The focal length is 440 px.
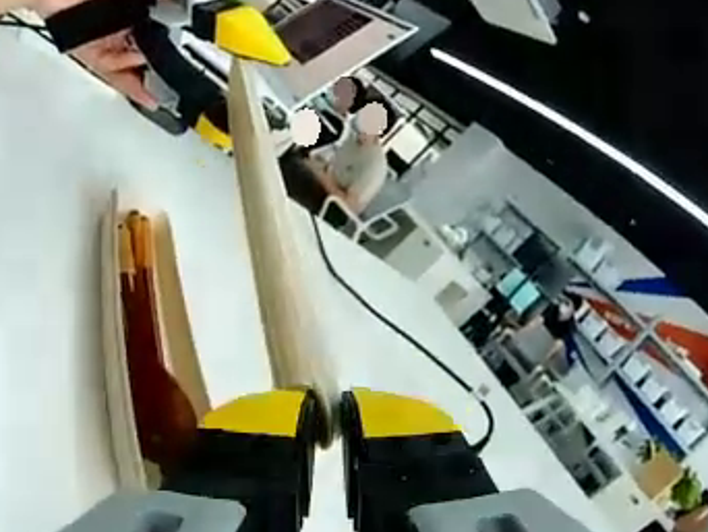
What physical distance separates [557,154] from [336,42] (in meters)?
5.145

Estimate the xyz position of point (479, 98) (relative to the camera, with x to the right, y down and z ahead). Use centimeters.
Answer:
(163.4, -209.5, 514.7)

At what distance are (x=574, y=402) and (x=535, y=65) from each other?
3.235 metres

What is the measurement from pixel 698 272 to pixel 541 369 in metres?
2.302

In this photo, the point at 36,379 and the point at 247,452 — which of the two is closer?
the point at 247,452

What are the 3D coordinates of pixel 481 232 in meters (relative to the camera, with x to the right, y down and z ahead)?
(1.607, -0.385, 5.365)

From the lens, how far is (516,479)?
0.564m

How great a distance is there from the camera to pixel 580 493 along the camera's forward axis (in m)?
0.789

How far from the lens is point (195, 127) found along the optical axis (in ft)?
0.916

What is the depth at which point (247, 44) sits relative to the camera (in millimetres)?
212

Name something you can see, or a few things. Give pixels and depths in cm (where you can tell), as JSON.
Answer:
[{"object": "open cutlery case", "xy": [148, 338], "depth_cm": 22.4}, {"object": "long pale wooden lid", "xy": [276, 245]}]

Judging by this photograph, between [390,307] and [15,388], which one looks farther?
[390,307]

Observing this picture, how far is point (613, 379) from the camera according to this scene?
4.005 metres

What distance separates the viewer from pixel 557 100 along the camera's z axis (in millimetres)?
4046

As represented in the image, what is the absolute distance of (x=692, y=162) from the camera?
2.870 metres

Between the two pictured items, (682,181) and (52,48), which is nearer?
(52,48)

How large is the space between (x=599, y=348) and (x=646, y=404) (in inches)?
34.42

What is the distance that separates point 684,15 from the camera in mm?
1795
